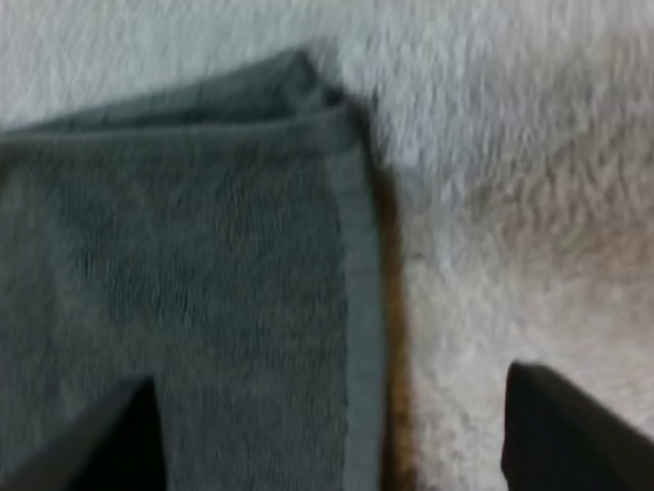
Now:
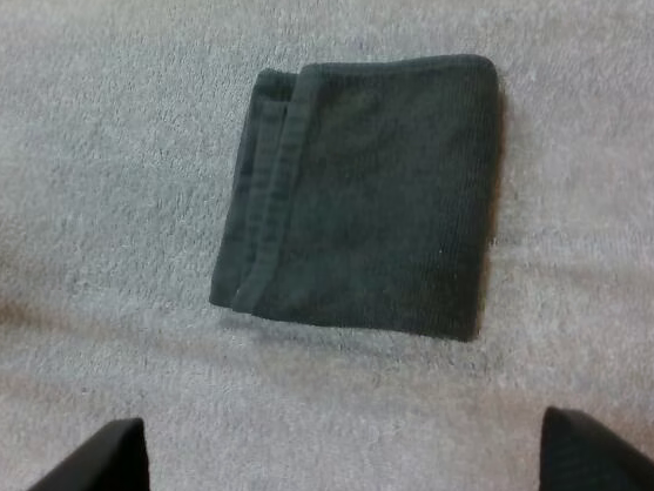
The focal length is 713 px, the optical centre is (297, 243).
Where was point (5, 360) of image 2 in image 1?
out of view
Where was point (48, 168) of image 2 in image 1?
out of view
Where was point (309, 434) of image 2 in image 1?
out of view
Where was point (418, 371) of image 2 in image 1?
out of view
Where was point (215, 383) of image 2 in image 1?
out of view
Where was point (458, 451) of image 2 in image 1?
out of view
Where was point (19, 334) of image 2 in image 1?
out of view
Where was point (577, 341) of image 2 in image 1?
out of view
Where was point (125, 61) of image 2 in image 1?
out of view
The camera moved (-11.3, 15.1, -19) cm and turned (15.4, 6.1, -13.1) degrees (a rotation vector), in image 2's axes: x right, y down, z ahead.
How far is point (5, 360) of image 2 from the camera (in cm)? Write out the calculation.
Same point in image 1: out of view, so can't triangulate
Depth ≈ 44.0 cm
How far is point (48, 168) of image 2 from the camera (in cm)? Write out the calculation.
Same point in image 1: out of view, so can't triangulate
Depth ≈ 46.2 cm
